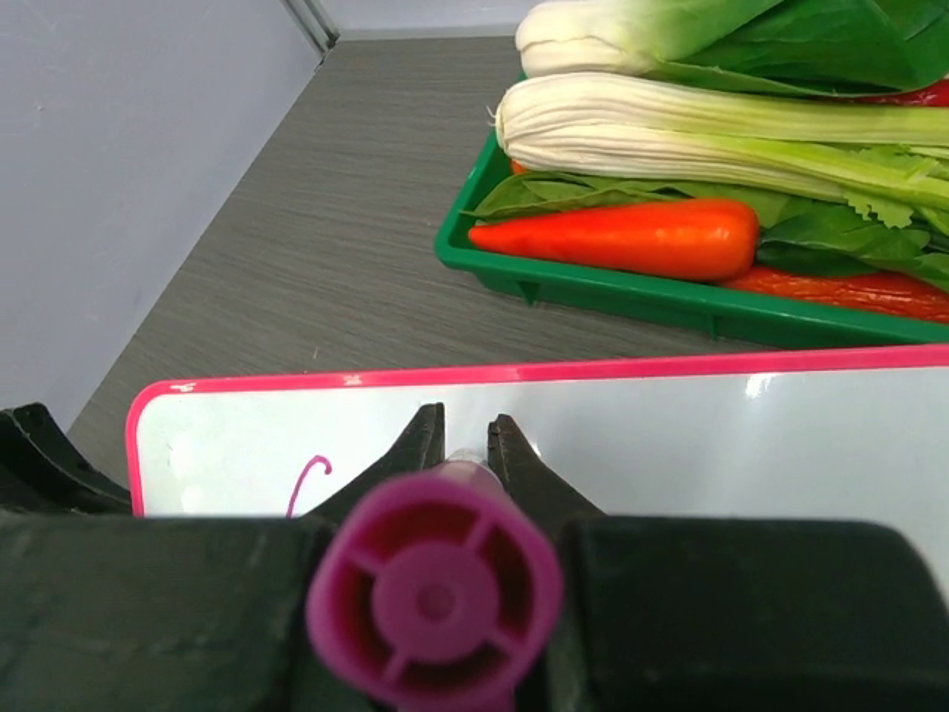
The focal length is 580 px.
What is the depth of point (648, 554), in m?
0.03
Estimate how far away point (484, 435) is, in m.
0.19
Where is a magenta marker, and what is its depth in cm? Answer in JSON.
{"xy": [433, 600], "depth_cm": 4.4}
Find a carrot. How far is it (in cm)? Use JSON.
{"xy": [700, 241], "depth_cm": 29.5}
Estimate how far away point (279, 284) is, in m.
0.54
